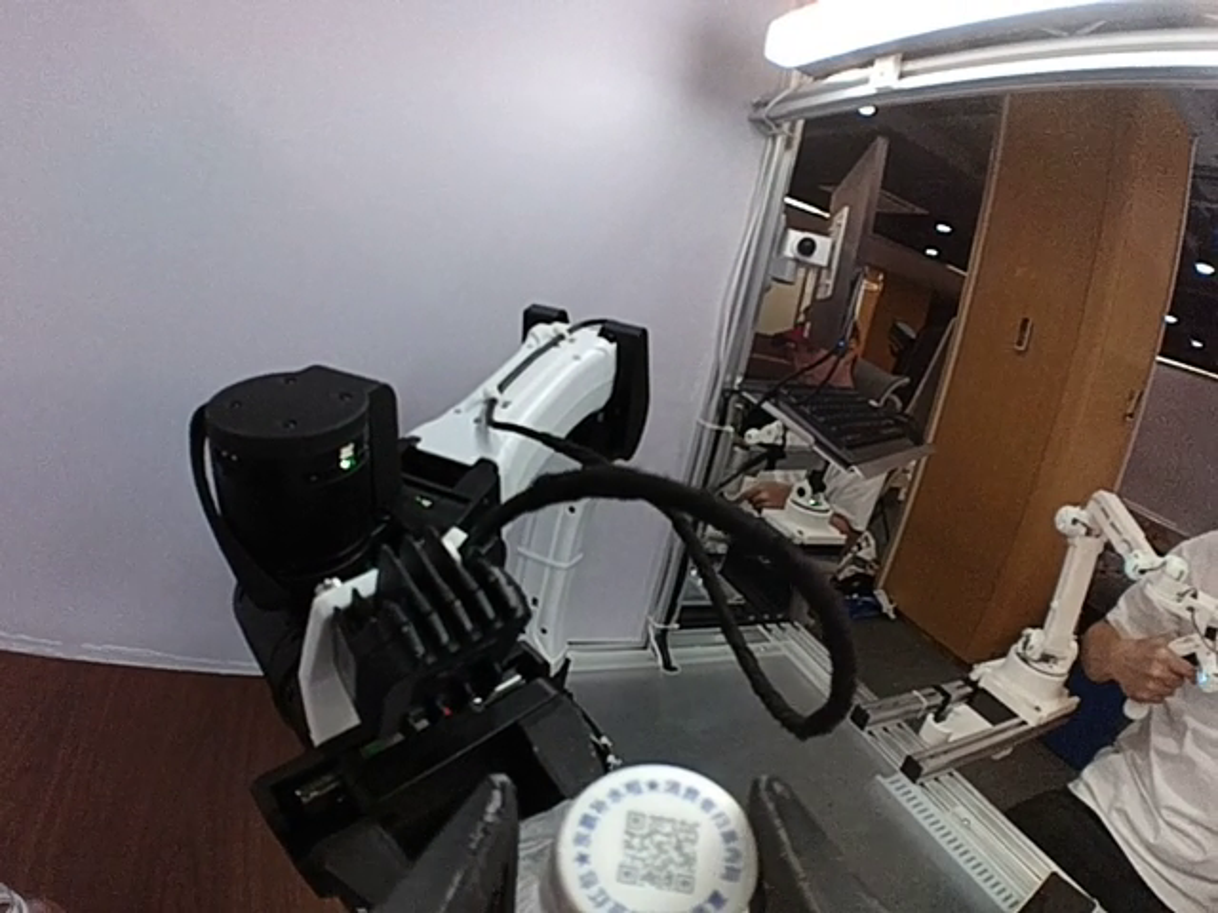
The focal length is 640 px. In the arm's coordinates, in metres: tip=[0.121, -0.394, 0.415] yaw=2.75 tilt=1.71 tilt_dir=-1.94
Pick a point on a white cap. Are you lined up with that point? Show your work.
White cap: pixel (657, 841)
Where the gripper would land if it went straight down: (633, 808)
Offset right in the image ≈ 0.002 m
Offset up in the image ≈ -0.014 m
Image right, in the arm's axes = (cos(yaw), sin(yaw)) = (cos(2.75), sin(2.75)) = (-0.924, 0.382)
Image up, in the arm's axes = (-sin(yaw), cos(yaw)) = (-0.382, -0.924)
Move = offset right · image right + offset up · image up = 0.002 · (-0.924, 0.382) + (-0.014) · (-0.382, -0.924) = (0.004, 0.014) m
Target = tip + move = (0.121, -0.394) + (0.004, 0.014) = (0.125, -0.380) m
Length of the move = √(0.004² + 0.014²) = 0.015 m
Lined up (within 0.02 m)? 0.015 < 0.02, so yes
